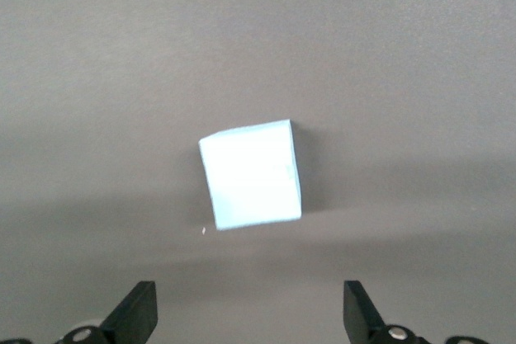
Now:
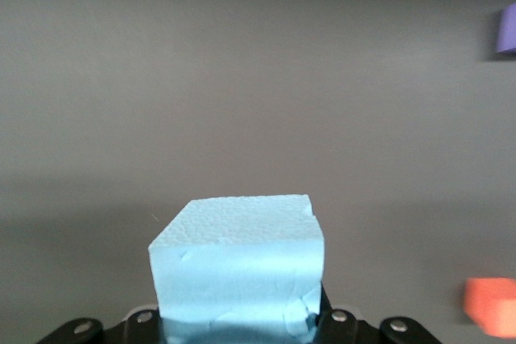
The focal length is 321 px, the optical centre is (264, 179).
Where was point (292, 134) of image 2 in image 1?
[491, 37]
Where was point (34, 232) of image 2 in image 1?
[5, 279]
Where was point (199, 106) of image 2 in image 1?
[291, 0]
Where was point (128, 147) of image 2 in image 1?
[154, 104]
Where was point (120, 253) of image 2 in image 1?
[160, 303]
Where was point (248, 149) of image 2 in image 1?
[397, 80]
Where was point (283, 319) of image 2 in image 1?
out of view
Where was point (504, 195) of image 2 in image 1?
out of view
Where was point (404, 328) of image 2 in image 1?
on the gripper
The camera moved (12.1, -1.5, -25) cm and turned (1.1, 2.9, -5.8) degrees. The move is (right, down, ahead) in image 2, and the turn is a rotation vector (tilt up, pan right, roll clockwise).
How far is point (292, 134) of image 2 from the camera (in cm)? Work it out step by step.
In image 1: (491, 37)
Lens distortion: small
Corrected for the turn = (491, 37) rotated by (-1.1, -2.9, 5.8) degrees = (478, 71)
Parallax in x = 478 - 292 = 186 px
Pixels from centre = 478 - 264 = 214 px
Depth = (focal length × move right - pixels from centre × move ahead) / parallax = (321 × 12.1 - 214 × (-25)) / 186 = (3884.1 - (-5350)) / 186 = 9234.1 / 186 = 49.6 cm
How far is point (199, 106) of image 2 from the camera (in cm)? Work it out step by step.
In image 1: (291, 0)
Lens distortion: small
Corrected for the turn = (291, 0) rotated by (-1.1, -2.9, 5.8) degrees = (292, 11)
Parallax in y = 11 - 106 = -95 px
Pixels from centre = 11 - 179 = -168 px
Depth = (focal length × move down - pixels from centre × move ahead) / parallax = (321 × (-1.5) - (-168) × (-25)) / (-95) = (-481.5 - 4200) / (-95) = -4681.5 / (-95) = 49.3 cm
